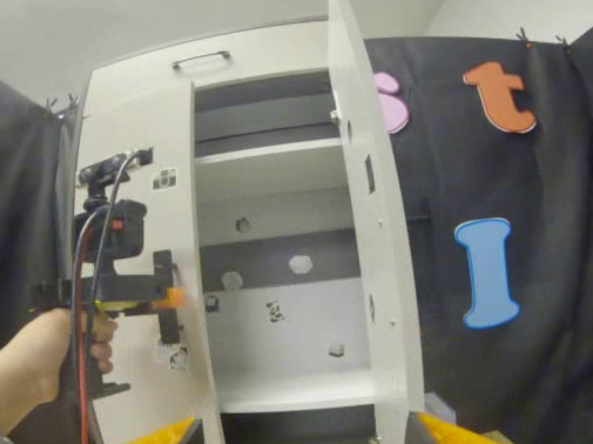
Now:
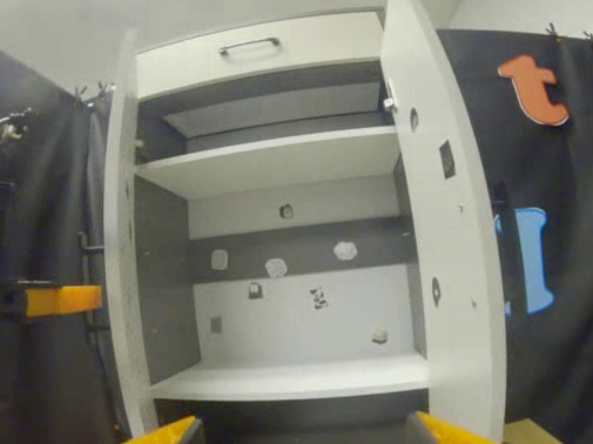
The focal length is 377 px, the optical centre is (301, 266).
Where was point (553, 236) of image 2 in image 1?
[518, 246]
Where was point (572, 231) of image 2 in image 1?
[538, 241]
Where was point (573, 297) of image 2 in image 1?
[540, 308]
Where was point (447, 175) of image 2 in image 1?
[371, 188]
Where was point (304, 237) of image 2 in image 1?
[260, 251]
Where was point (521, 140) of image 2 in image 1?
[486, 149]
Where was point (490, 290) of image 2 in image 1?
[404, 309]
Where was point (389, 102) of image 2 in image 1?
[334, 114]
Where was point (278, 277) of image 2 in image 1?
[234, 290]
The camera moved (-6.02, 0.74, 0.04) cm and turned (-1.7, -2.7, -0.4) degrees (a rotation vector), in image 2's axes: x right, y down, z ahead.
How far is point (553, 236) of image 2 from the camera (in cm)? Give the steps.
Match in image 1: (518, 246)
Lens distortion: too large to triangulate
Estimated depth ≈ 82.1 cm
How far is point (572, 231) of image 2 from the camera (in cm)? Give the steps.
Match in image 1: (538, 241)
Lens distortion: too large to triangulate
Estimated depth ≈ 80.7 cm
